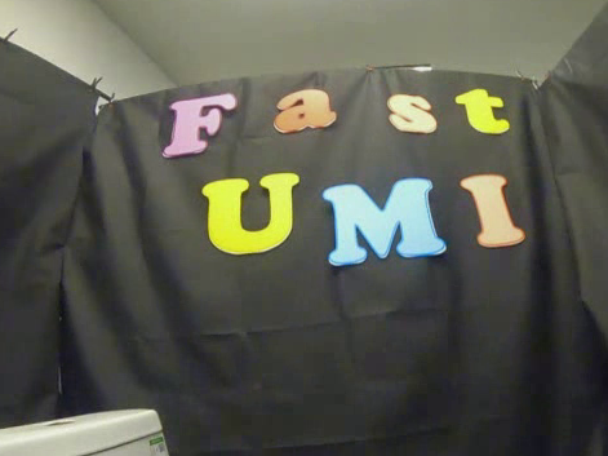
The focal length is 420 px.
delta depth the spot at pixel (118, 256) vs the spot at pixel (524, 384)? 25 cm.
Is the distance from the camera to the spot at pixel (244, 284) greater than the distance to the spot at pixel (603, 314)? Write 1 for yes and 0 for no. 1
Is distance camera to the spot at pixel (273, 359) smaller than 240 cm? Write 1 for yes and 0 for no. 1
whats closer to the camera the spot at pixel (191, 203) or the spot at pixel (430, 282) The spot at pixel (430, 282).
how far the spot at pixel (430, 282) from the spot at pixel (118, 256) 104 cm.
